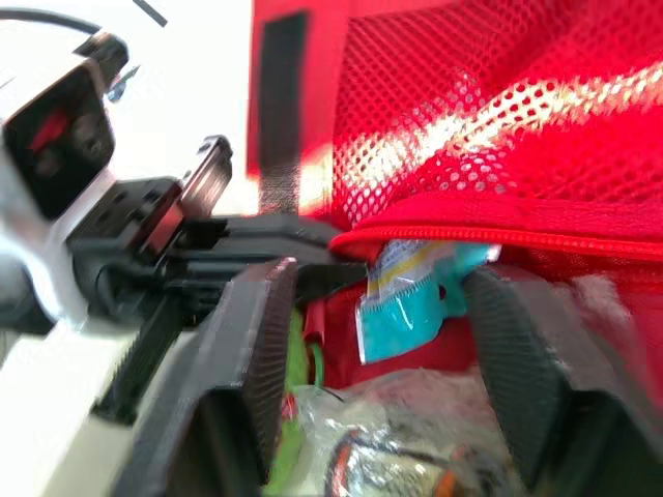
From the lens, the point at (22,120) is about 117 mm away.
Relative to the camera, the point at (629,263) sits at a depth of 88 mm.
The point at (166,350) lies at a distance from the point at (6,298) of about 58 mm.
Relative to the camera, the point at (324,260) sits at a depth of 141 mm.
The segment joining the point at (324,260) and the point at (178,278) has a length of 55 mm.
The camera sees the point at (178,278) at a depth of 149 mm.
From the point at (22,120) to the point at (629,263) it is 164 mm.
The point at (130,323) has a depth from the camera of 154 mm.
